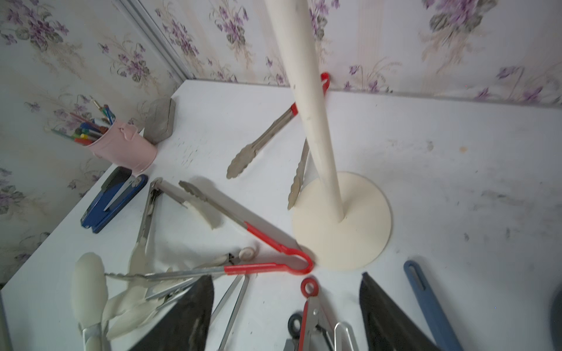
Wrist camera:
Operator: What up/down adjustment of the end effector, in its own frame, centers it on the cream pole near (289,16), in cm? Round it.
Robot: up by 11
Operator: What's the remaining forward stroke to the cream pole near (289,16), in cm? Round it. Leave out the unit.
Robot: 4
